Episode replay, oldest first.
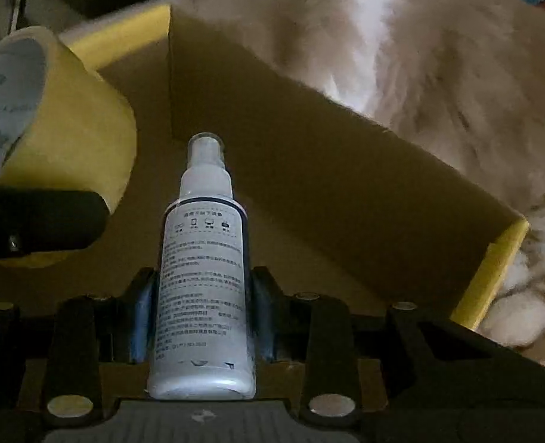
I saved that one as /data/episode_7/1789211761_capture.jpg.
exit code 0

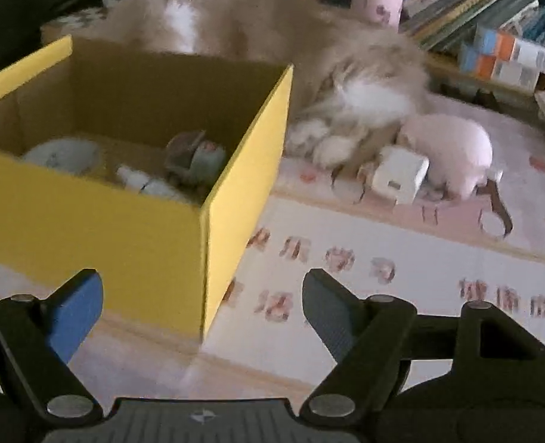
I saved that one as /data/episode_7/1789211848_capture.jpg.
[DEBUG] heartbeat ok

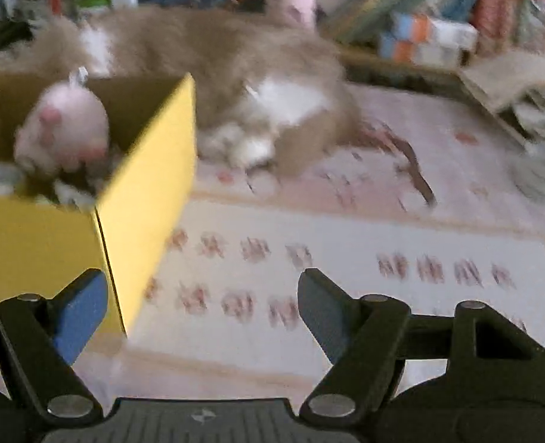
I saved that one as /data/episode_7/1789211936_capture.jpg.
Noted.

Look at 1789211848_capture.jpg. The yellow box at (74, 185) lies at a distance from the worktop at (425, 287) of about 0.28 metres.
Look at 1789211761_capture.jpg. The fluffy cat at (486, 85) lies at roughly 0.30 metres from the camera.
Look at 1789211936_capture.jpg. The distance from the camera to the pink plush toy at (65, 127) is 0.37 metres.
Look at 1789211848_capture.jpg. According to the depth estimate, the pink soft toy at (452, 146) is 0.43 metres from the camera.
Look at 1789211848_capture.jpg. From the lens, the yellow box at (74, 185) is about 0.23 metres away.
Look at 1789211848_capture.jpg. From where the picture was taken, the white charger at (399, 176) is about 0.41 metres away.
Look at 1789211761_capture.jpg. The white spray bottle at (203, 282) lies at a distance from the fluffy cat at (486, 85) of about 0.29 metres.
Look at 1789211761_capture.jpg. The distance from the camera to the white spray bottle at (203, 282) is 0.11 metres.
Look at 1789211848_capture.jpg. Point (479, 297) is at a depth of 0.36 metres.
